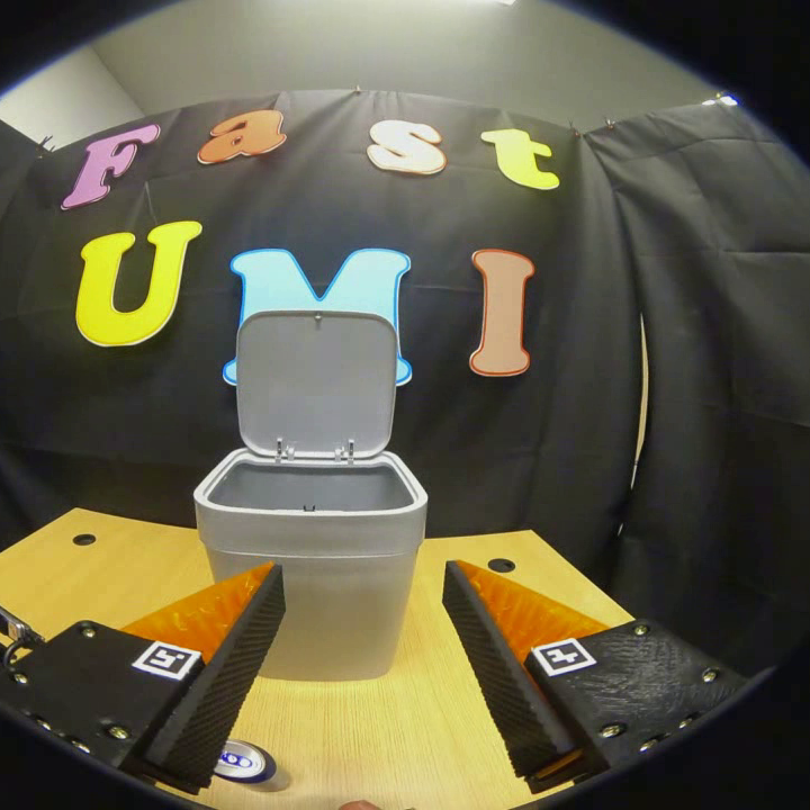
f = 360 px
[INFO] width of the lid at [316, 369] in scene (inches): 7.4
